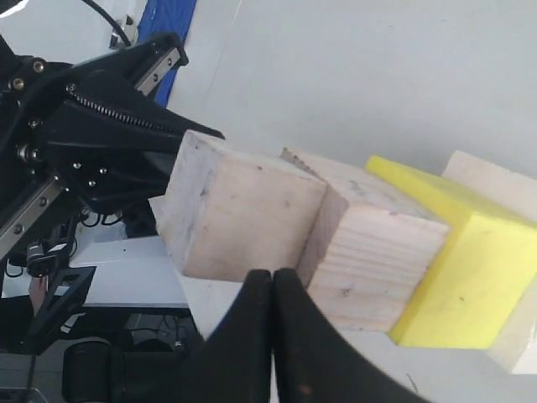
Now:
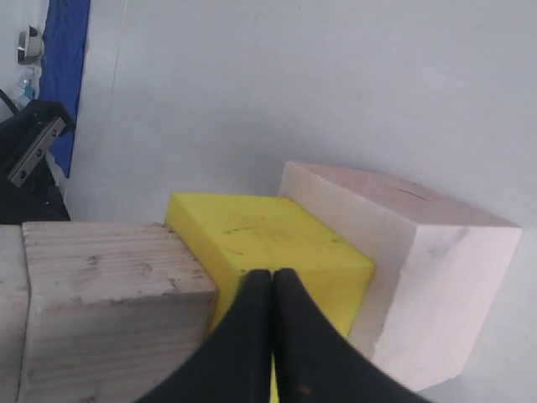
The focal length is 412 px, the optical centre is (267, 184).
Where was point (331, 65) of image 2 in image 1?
[475, 75]
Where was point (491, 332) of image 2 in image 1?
out of view
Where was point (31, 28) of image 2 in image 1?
[128, 17]
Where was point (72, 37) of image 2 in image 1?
[172, 29]
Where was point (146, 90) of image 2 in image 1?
[252, 83]
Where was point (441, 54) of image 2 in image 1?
out of view
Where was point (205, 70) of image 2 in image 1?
[325, 69]
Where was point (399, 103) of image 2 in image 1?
out of view
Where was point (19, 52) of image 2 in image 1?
[112, 38]
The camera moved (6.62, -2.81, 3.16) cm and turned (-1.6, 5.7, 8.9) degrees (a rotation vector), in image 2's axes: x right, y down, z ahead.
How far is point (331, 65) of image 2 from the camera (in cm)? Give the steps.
Same point in image 1: (475, 75)
Lens distortion: small
Without the rotation = (475, 75) rotated by (1.6, -5.7, -8.9) degrees = (408, 41)
Parallax in x = 408 - 331 = 77 px
Pixels from centre = 408 - 267 = 141 px
Depth = (focal length * move right - pixels from centre * move ahead) / parallax = (412 * 6.62 - 141 * 3.16) / 77 = (2727.44 - 445.56) / 77 = 2281.88 / 77 = 29.6 cm
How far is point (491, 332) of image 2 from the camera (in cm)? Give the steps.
Same point in image 1: out of view, so can't triangulate
Depth by eye ~ 19.9 cm
